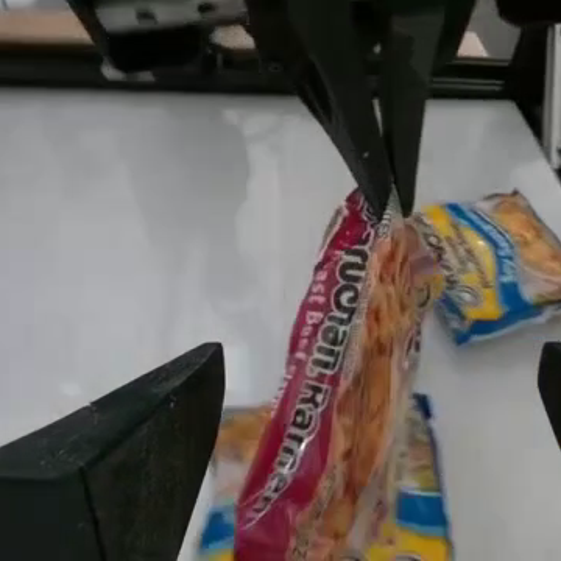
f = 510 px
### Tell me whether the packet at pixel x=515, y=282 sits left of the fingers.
No.

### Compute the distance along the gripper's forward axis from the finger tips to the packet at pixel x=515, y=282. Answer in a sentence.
The fingertips would come level with the packet at pixel x=515, y=282 after a forward move of 22.5cm.

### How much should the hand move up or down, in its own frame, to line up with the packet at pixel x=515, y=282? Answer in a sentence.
The gripper's vertical error to the packet at pixel x=515, y=282, expressed in its own frame, is 5.9cm down.

